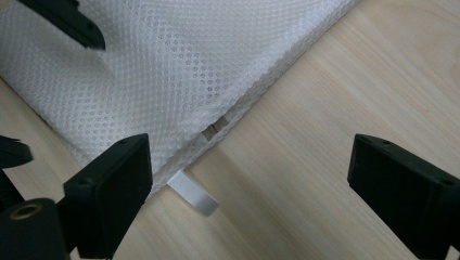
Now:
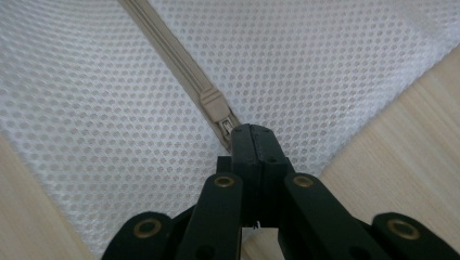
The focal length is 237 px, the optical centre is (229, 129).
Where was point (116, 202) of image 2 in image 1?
hidden
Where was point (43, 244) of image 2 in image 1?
hidden
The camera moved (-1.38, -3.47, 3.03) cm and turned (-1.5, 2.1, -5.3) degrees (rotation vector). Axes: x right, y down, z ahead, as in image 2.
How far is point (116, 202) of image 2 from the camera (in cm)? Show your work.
Match in image 1: hidden, so can't triangulate
Depth ≈ 10.0 cm
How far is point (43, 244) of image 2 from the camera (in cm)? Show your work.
Match in image 1: hidden, so can't triangulate
Depth ≈ 11.2 cm
